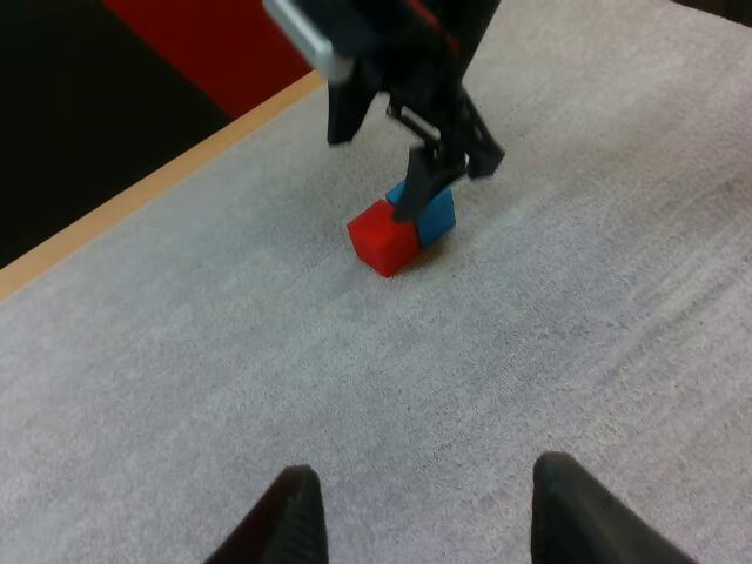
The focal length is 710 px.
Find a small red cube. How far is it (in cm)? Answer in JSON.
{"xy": [384, 243], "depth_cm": 54.0}
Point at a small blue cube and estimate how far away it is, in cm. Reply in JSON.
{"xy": [437, 217], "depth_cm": 56.8}
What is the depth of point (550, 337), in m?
0.51
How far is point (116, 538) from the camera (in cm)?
46.9
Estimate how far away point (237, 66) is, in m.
1.05
